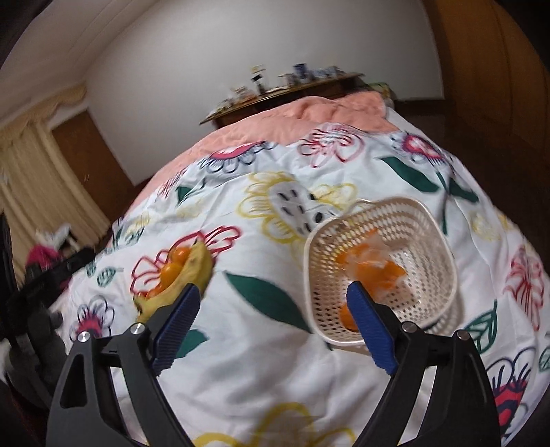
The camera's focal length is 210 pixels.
the spot at [439, 171] z-depth:
333 millimetres
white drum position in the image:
No white drum visible
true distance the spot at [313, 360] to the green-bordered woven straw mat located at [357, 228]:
Not found
direct distance the white basket located at [380, 271]–the spot at [393, 287]:
27 millimetres
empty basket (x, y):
Not in view
the spot at [103, 235] depth value:
2708 millimetres
